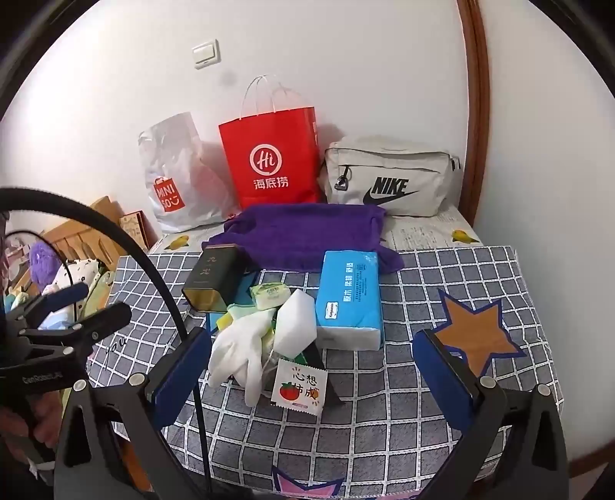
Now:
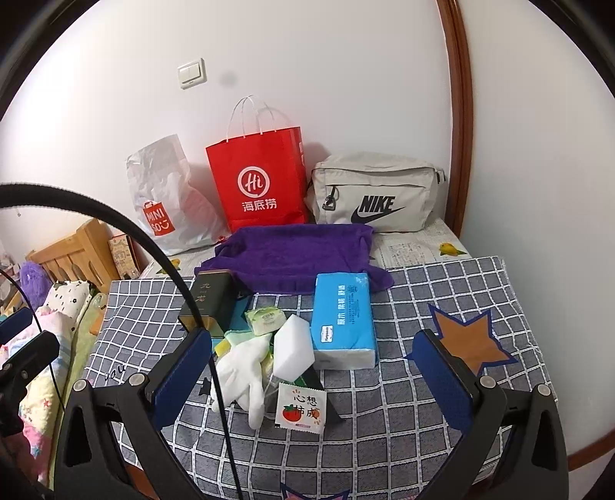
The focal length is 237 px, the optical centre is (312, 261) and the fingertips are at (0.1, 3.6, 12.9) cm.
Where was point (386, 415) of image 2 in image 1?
[387, 400]
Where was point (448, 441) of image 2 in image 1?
[450, 434]
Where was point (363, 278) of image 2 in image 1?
[373, 257]
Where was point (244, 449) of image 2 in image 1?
[238, 427]
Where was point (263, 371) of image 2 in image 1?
[263, 347]
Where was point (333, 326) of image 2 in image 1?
[338, 302]
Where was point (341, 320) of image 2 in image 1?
[348, 297]
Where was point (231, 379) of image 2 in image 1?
[229, 353]
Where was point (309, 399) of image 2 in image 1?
[309, 378]
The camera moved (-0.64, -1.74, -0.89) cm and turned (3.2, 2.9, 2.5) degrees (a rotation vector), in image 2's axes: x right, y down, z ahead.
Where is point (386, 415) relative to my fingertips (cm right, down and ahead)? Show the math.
Same point in image 1: (387, 400)
Lens distortion: too large to triangulate
Estimated depth ~ 23.6 cm
Right of the camera ~ 9.0 cm
Down from the camera ~ 18.8 cm
Offset = (right, down, depth) - fingertips = (9.0, 18.8, 23.6) - (0.1, 3.6, 12.9) = (8.9, 15.2, 10.7) cm
Would the fingertips close on that exact spot? no
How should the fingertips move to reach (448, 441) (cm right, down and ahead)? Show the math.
Same point in image 1: (450, 434)
Lens distortion: too large to triangulate
Estimated depth ~ 19.1 cm
Right of the camera ~ 16.8 cm
Down from the camera ~ 22.1 cm
Offset = (right, down, depth) - fingertips = (16.8, 22.1, 19.1) - (0.1, 3.6, 12.9) = (16.7, 18.5, 6.2) cm
Would the fingertips close on that exact spot? no
